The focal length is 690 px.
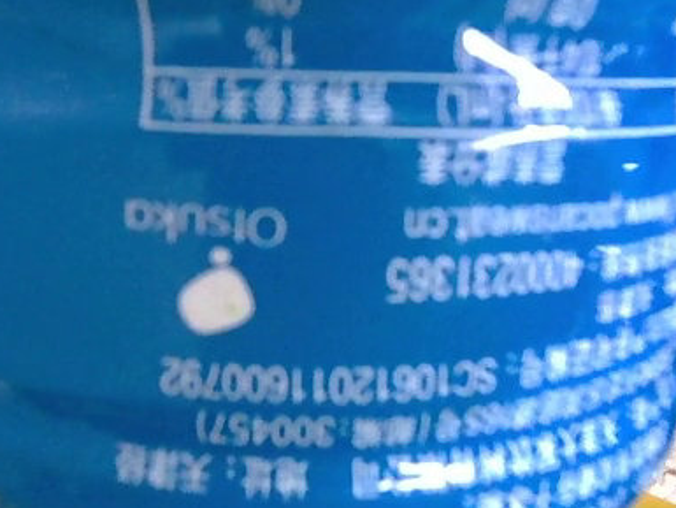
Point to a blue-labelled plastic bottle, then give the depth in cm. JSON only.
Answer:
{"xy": [294, 176], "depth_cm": 5.1}

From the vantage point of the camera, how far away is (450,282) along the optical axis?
0.054 meters

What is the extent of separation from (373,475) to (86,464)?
0.022 m

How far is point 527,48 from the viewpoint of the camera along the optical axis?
0.180 ft

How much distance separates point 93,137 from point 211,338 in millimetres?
18

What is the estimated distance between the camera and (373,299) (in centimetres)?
5.3

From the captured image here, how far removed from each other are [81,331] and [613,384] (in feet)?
0.146

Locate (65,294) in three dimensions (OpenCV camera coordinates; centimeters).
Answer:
(-2.1, 0.3, 5.3)

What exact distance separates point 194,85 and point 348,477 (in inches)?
1.22

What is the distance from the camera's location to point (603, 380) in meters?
0.061

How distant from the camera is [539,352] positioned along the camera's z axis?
5.8 centimetres

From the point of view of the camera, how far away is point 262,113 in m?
0.050

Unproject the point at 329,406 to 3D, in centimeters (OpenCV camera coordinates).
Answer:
(-0.1, 1.1, 5.2)

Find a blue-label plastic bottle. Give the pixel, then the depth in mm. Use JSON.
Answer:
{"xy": [276, 213], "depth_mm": 51}

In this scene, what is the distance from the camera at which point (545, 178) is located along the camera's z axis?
2.21 inches

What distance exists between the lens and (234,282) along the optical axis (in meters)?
0.051
